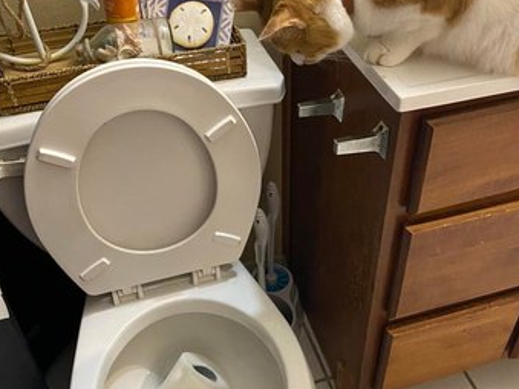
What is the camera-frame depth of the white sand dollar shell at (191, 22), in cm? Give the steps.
Edge pixels: (191, 0), (191, 49)
Physical size parallel to the image plane ≈ 7.2 cm
Size in the image = 49 − 0 = 49 px
Focal length ≈ 570 px
Depth = focal length × physical size ÷ size in the image = 570 × 7.2 ÷ 49 = 83.8 cm
